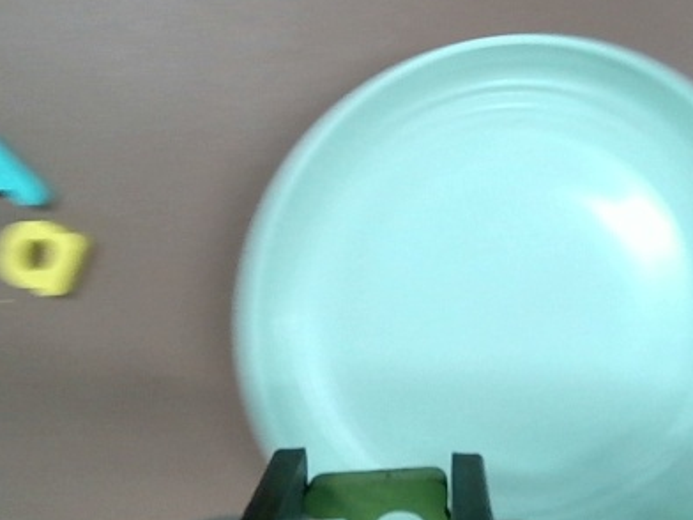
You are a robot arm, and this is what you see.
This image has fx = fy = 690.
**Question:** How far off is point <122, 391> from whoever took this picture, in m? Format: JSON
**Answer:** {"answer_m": 0.268}

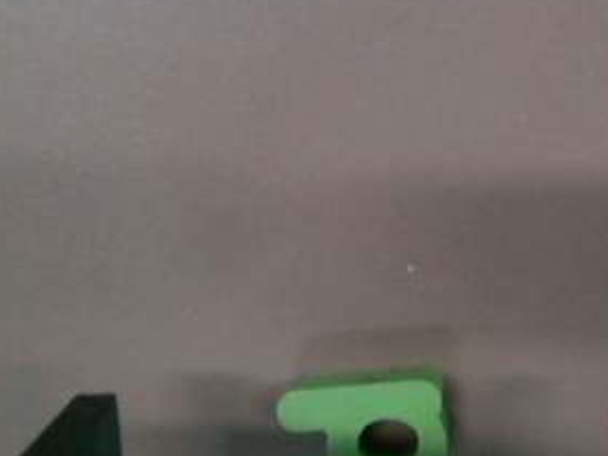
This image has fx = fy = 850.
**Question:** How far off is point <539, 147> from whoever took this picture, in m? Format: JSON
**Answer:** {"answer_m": 0.157}

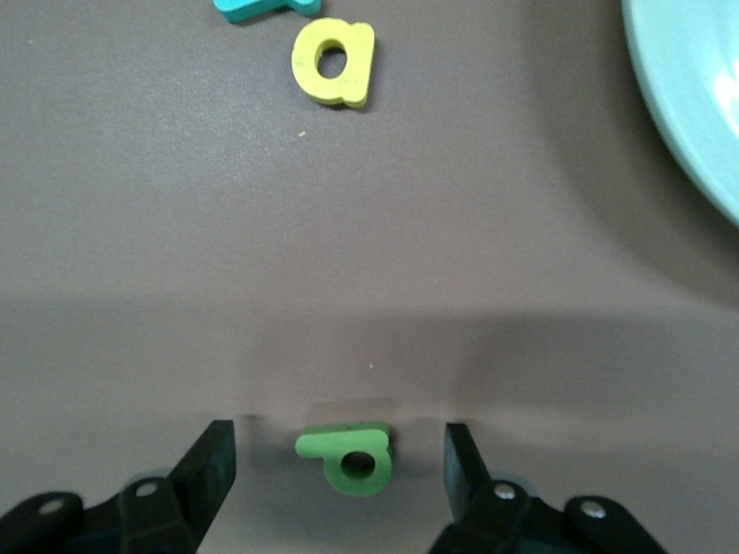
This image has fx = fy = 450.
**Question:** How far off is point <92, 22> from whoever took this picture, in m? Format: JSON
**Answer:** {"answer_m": 0.150}

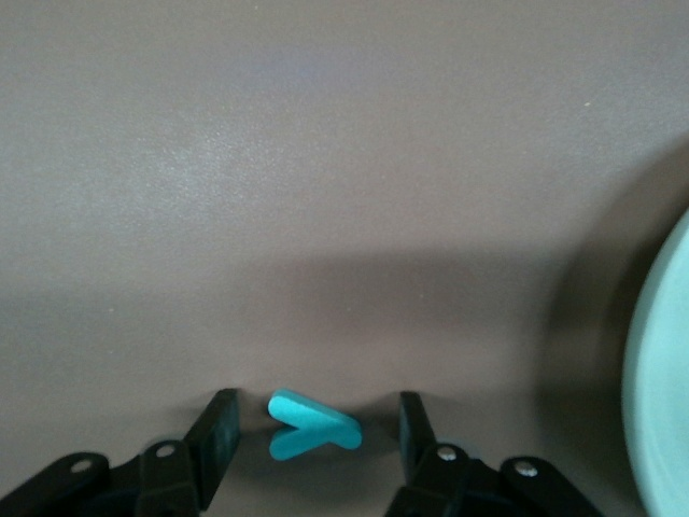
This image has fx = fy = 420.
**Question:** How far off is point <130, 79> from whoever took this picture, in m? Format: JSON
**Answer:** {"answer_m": 0.144}

